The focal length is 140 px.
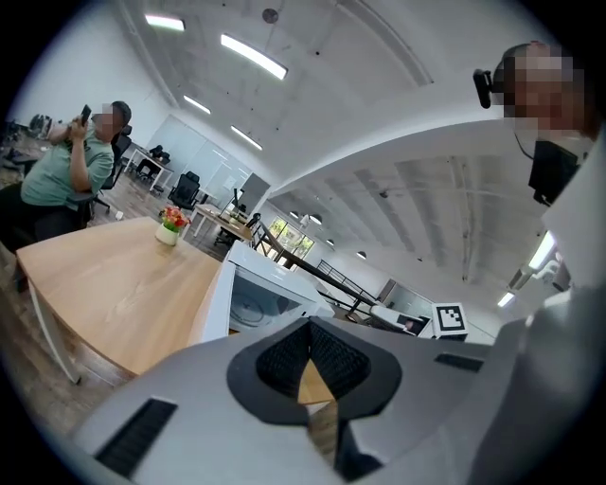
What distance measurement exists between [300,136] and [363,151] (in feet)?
9.555

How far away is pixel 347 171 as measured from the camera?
1.531 metres

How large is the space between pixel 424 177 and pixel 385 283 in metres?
5.037

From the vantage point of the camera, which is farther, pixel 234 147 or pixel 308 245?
pixel 308 245

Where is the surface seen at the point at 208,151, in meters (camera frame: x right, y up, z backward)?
(-3.193, 3.095, -3.677)

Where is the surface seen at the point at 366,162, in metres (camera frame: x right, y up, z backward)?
(0.577, 0.784, -1.188)

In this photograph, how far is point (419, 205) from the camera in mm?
2811

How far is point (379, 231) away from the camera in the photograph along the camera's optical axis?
16.608 ft

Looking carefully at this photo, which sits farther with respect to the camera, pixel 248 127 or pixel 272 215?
pixel 272 215

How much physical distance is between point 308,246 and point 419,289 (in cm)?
522.5

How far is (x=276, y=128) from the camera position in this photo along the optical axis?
325.9 cm

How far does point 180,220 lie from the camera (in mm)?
587

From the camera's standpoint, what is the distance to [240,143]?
3996 millimetres

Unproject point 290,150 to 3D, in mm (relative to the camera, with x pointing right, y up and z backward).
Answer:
(-475, 2867, -3845)

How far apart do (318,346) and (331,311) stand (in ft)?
1.650

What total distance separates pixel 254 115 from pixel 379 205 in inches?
173.78

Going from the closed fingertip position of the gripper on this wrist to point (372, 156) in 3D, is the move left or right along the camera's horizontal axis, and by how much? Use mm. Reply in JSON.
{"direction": "right", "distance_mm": 581}

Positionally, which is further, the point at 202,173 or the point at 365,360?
the point at 202,173

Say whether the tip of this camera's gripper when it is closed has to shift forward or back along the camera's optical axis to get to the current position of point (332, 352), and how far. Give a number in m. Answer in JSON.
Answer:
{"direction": "back", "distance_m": 0.034}

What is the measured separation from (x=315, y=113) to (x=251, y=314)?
3.500 metres

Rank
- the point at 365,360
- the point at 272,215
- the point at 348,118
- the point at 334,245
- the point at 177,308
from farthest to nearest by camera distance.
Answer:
the point at 334,245, the point at 272,215, the point at 348,118, the point at 177,308, the point at 365,360

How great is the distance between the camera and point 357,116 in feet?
6.278

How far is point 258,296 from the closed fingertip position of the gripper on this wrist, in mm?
643

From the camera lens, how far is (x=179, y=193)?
237.2 cm

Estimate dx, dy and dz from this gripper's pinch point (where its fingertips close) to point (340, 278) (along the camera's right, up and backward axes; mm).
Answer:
(1534, -1428, -6121)

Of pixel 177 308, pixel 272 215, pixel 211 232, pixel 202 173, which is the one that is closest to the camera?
pixel 177 308

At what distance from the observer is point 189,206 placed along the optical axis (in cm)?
256.4
